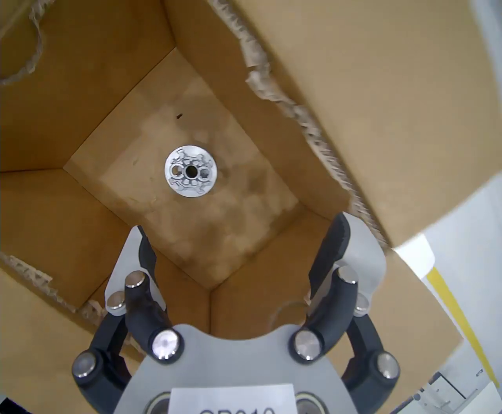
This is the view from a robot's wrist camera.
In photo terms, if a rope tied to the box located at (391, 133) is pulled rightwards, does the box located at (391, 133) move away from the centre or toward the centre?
away from the centre
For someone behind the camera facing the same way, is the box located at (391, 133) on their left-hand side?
no
